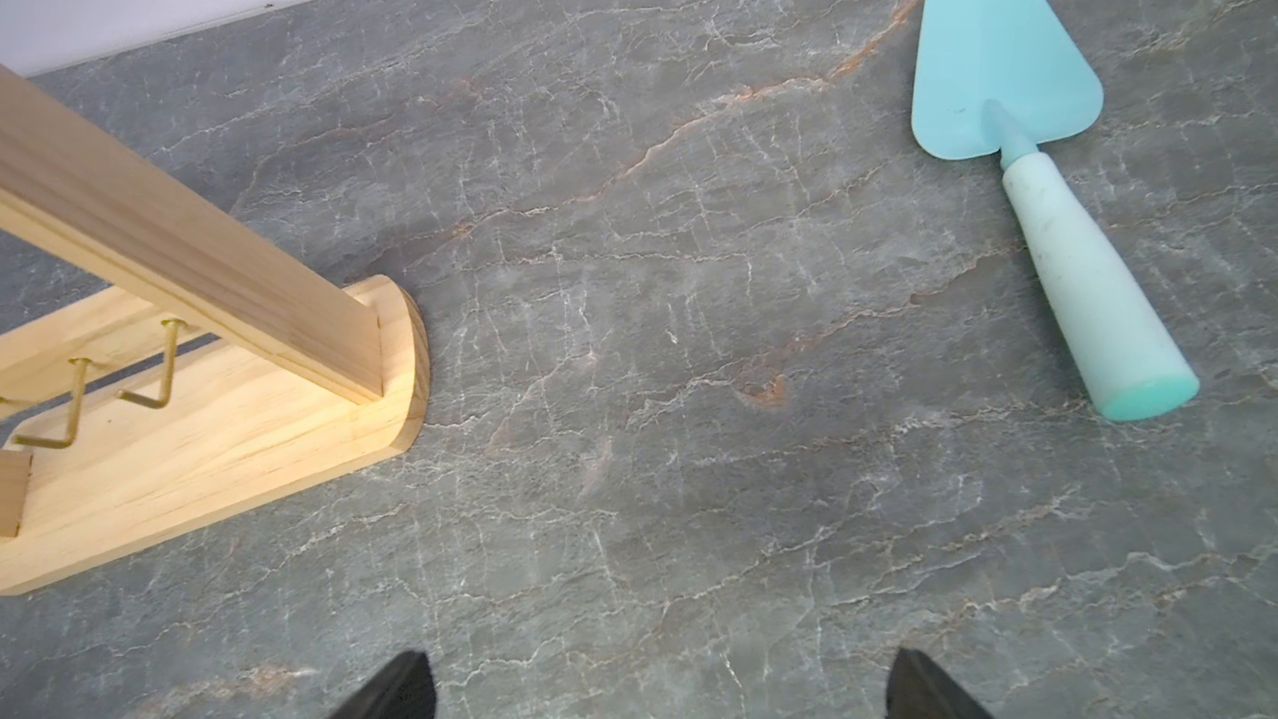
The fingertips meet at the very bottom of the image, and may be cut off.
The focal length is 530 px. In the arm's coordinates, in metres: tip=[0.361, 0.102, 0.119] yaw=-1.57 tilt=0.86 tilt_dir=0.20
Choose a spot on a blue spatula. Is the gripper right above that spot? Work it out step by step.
Blue spatula: pixel (1038, 171)
Where the gripper would land: (723, 648)
Error right in the picture ≈ 0.132 m
Error up in the picture ≈ 0.162 m
Picture right, in the arm's axes = (cos(yaw), sin(yaw)) = (cos(-1.57), sin(-1.57)) = (0.001, -1.000)
Picture up, in the arm's axes = (-sin(yaw), cos(yaw)) = (1.000, 0.001)
Move = error right * picture right + error up * picture up = 0.132 * (0.001, -1.000) + 0.162 * (1.000, 0.001) = (0.162, -0.132) m
New position = tip + move = (0.361, 0.102) + (0.162, -0.132) = (0.523, -0.030) m
Distance to move = sqrt(0.162^2 + (-0.132)^2) = 0.209 m
Lined up (within 0.02 m)? 0.209 >= 0.02, so no
